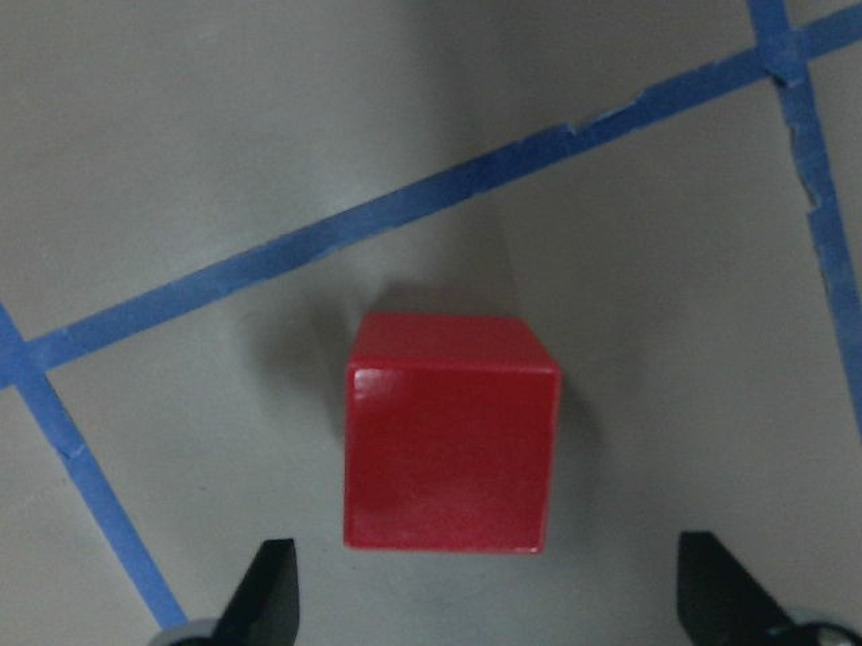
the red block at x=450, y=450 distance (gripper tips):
3.3 cm
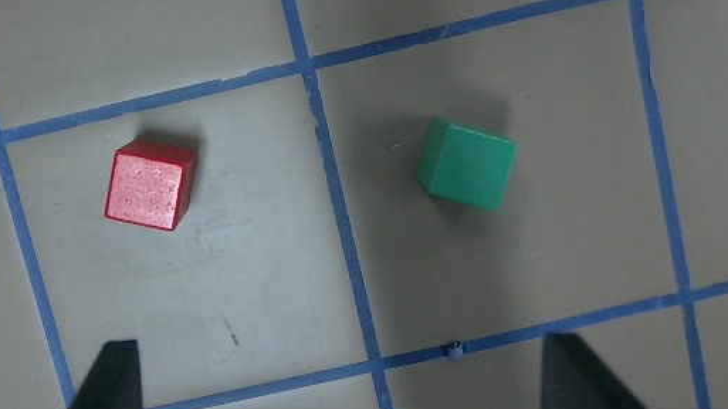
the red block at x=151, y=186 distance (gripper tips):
30.2 cm
